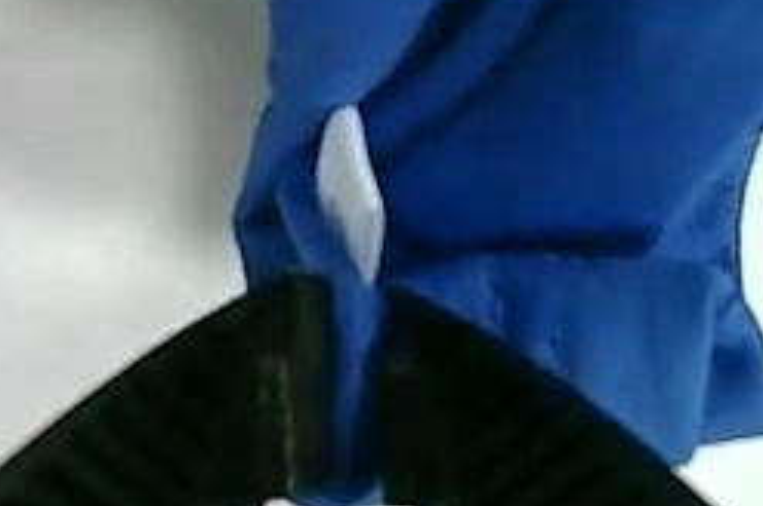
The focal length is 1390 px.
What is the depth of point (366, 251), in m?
0.14
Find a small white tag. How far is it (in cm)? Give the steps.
Pixel: (347, 186)
Edges: (329, 119), (373, 280)
Apparent size = √((373 − 329)² + (280 − 119)²) = 167 px
Physical size ≈ 1.6 cm
Depth = focal length × physical size / apparent size = 1390 × 1.6 / 167 = 13.3 cm
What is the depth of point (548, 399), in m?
0.11
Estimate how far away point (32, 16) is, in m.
0.14
